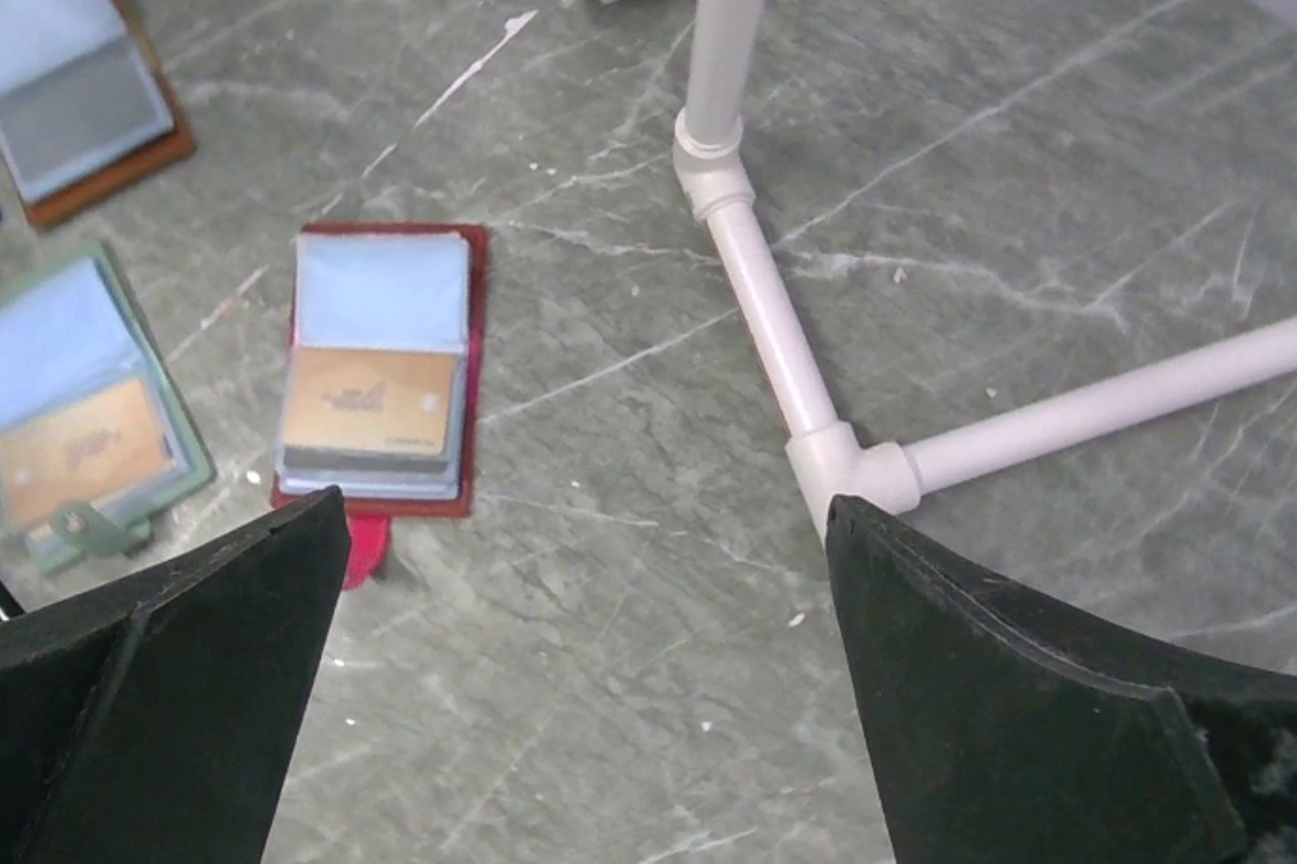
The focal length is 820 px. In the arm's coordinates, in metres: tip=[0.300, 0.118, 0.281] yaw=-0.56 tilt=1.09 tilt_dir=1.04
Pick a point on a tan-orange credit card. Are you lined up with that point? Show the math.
Tan-orange credit card: pixel (367, 396)
Spot straight below the gripper: (644, 558)
Offset right in the picture ≈ -0.141 m
Offset up in the picture ≈ 0.082 m
Picture right, in the arm's axes = (cos(yaw), sin(yaw)) = (cos(-0.56), sin(-0.56)) = (0.847, -0.531)
Picture up, in the arm's axes = (-sin(yaw), cos(yaw)) = (0.531, 0.847)
Move = offset right × picture right + offset up × picture up = -0.141 × (0.847, -0.531) + 0.082 × (0.531, 0.847) = (-0.076, 0.144) m
New position = tip + move = (0.300, 0.118) + (-0.076, 0.144) = (0.224, 0.262) m
Length of the move = √((-0.076)² + 0.144²) = 0.163 m
Lined up (within 0.02 m)? 0.163 ≥ 0.02, so no
